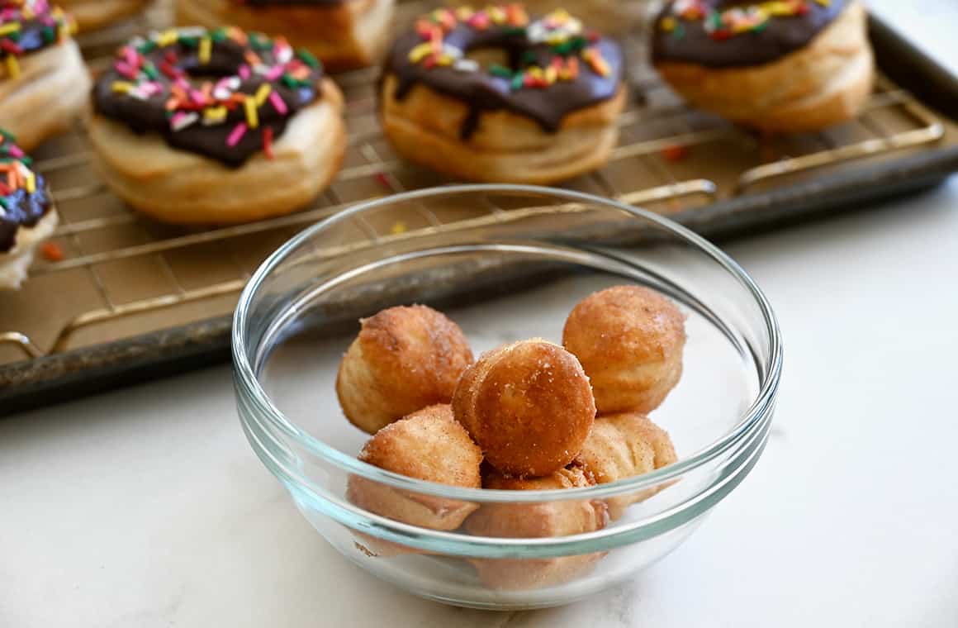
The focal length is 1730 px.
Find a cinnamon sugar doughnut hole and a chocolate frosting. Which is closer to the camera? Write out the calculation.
Cinnamon sugar doughnut hole: at (419, 460), depth ≈ 44.1 cm
Chocolate frosting: at (497, 87), depth ≈ 61.6 cm
Comparison: 44.1 < 61.6
Closer: cinnamon sugar doughnut hole
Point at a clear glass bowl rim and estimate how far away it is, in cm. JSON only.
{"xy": [488, 494], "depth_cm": 41.9}
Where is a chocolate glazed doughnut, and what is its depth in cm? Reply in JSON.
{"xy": [216, 126], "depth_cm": 59.4}
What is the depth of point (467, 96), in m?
0.616
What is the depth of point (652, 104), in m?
0.697
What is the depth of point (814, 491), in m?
0.516
